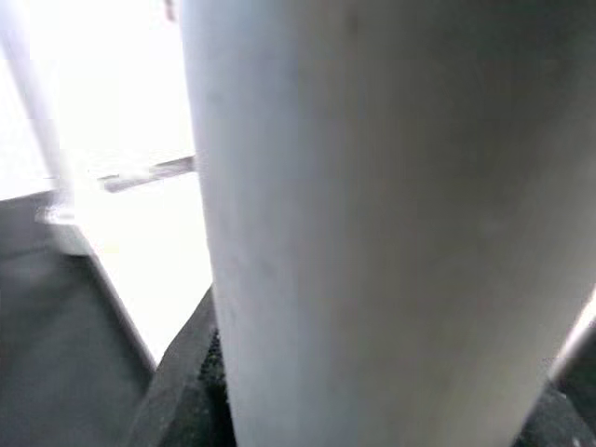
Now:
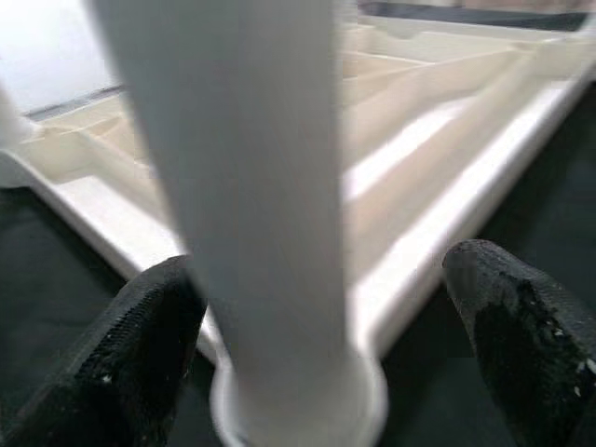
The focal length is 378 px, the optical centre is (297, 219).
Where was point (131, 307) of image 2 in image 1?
on the gripper
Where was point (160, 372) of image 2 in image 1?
on the gripper
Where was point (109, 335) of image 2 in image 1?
on the gripper
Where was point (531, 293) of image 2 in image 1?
on the gripper
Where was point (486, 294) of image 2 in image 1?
on the gripper
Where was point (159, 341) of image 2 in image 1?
on the gripper
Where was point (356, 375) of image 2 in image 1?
out of view
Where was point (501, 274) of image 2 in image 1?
on the gripper
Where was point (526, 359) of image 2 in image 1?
on the gripper
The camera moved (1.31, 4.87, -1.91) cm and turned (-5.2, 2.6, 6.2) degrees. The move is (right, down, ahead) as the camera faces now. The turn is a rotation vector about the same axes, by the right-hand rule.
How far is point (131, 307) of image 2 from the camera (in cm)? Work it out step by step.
Same point in image 1: it moves with the camera, so can't triangulate
Estimated depth ~ 6.8 cm
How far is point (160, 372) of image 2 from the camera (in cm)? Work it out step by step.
Same point in image 1: it moves with the camera, so can't triangulate
Estimated depth ~ 7.1 cm
